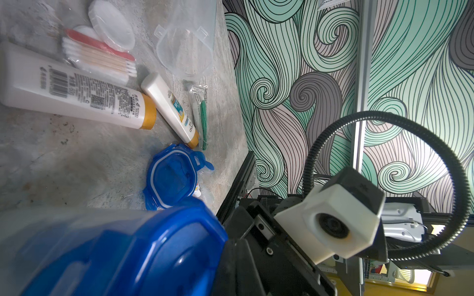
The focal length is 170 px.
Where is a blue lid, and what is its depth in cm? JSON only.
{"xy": [171, 177], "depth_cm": 24.4}
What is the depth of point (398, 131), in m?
0.584
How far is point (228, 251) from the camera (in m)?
0.080
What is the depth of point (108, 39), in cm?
16.8
